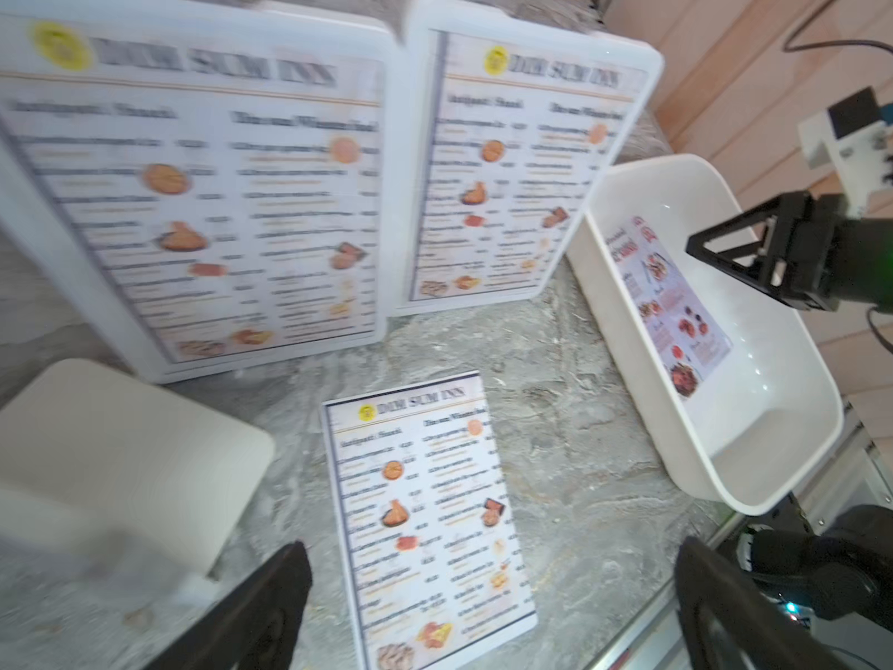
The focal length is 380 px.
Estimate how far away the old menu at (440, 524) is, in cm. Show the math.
Real span ≈ 13.7 cm
Edges: (342, 544), (510, 510)
Apparent span = sqrt((510 - 342)^2 + (544 - 510)^2) = 171 px
Depth = focal length * real span / apparent span = 380 * 13.7 / 171 = 30.4 cm
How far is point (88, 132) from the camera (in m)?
0.145
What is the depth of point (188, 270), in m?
0.206
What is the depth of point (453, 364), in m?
0.350
